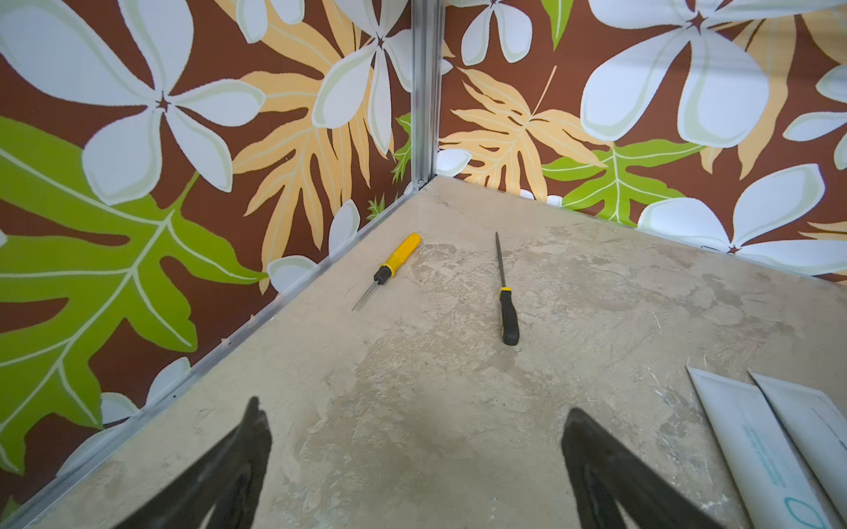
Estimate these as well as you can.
- How should I move, left or right, to get my gripper in line with the teal-printed tube located at column 755, row 448?
Options: right | left
- right
- How far vertically does the teal-printed tube located at column 755, row 448 sit from the gripper's forward line, in the gripper's own frame?
Options: 11.1 cm down | 11.1 cm up
- 11.1 cm down
- Robot self-check: advance 9.2 cm in gripper direction; still short of the teal-printed tube located at column 755, row 448?
Options: No | Yes
- No
